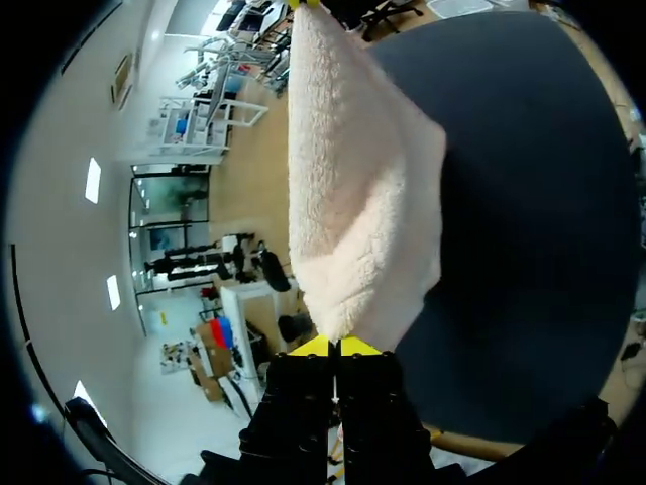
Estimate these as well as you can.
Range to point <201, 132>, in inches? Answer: Roughly 101.6 in.
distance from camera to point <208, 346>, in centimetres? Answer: Looks like 190.6 cm.
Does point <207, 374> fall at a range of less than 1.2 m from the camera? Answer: No
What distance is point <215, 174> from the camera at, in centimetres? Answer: Roughly 344.5 cm from the viewpoint.
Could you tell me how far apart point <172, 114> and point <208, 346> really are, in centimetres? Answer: The distance is about 339.5 cm.
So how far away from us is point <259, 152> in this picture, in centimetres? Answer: The depth is 219.4 cm.
